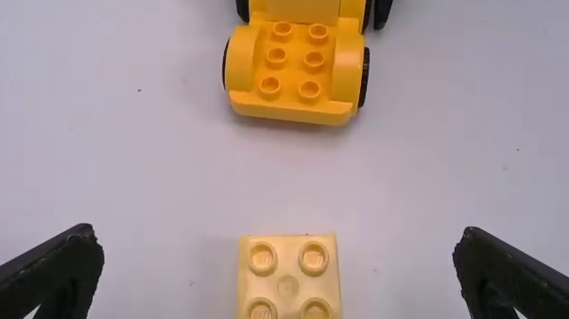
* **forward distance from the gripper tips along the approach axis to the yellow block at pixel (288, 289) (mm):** 7
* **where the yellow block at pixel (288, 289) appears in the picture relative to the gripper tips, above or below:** below
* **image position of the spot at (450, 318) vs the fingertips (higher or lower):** lower
